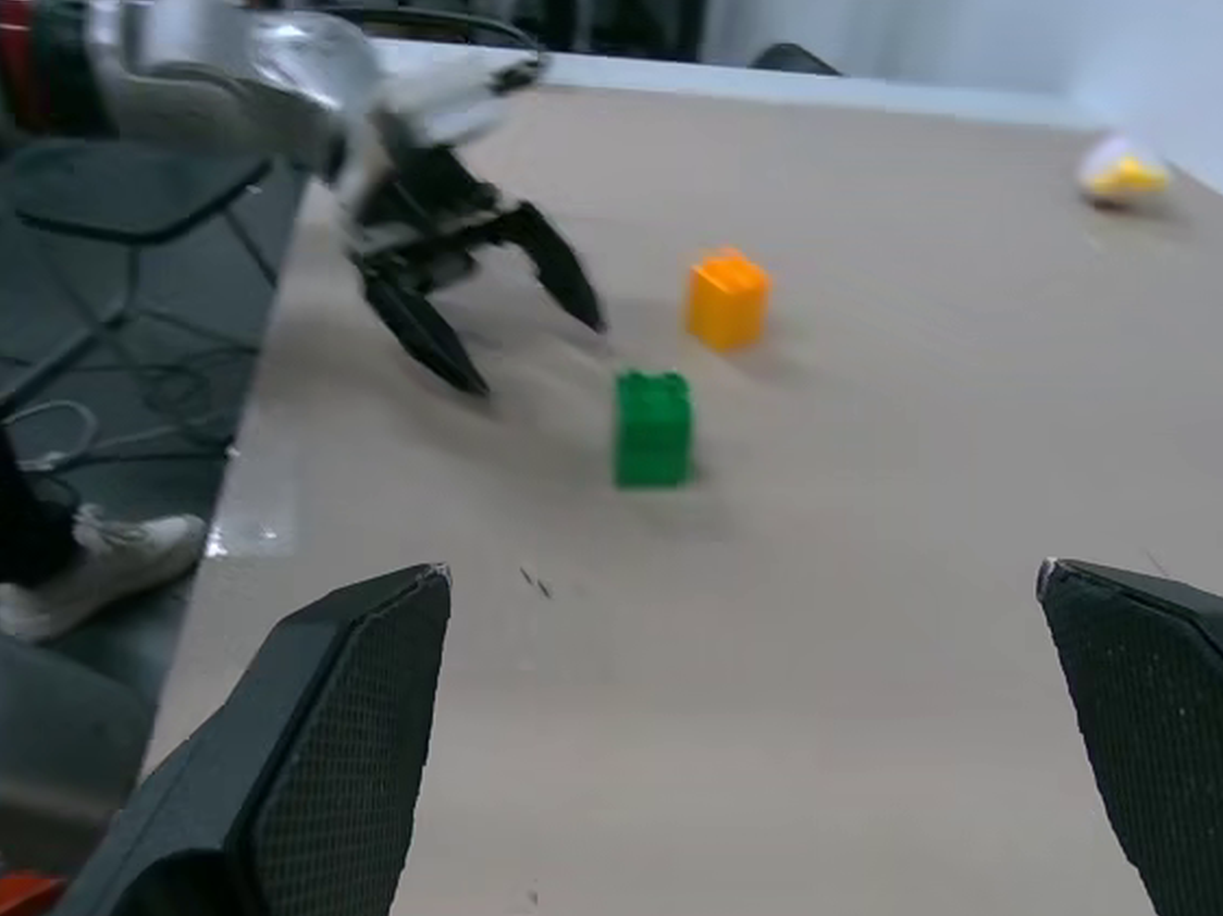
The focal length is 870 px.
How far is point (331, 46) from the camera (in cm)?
38.4
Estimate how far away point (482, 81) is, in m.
0.359
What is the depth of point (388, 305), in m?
0.375
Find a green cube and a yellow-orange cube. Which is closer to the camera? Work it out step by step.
Green cube: at (649, 399), depth: about 34.1 cm
Yellow-orange cube: at (727, 305), depth: about 43.1 cm
Compare the depths: 34.1 < 43.1
Closer: green cube
